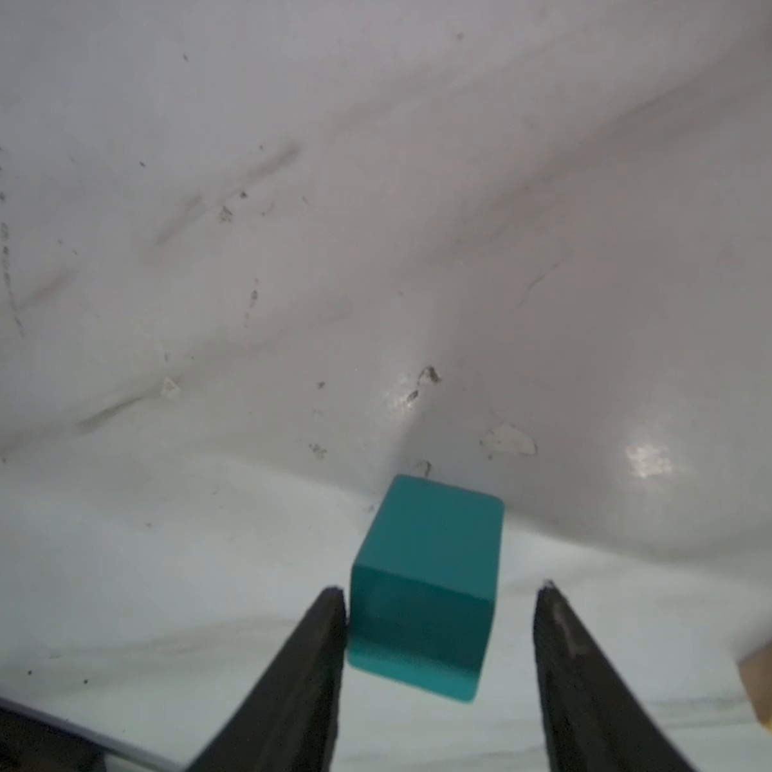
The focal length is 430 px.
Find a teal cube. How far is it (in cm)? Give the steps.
Pixel: (424, 577)
Edge pixels: (353, 569), (494, 601)
Span in the image = √((494 - 353)² + (601 - 569)²) = 145 px
Actual span ≈ 2.9 cm
Distance = focal length × actual span / span in the image = 430 × 2.9 / 145 = 8.6 cm
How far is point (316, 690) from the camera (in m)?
0.07
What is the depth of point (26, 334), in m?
0.13
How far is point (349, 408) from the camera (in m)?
0.11
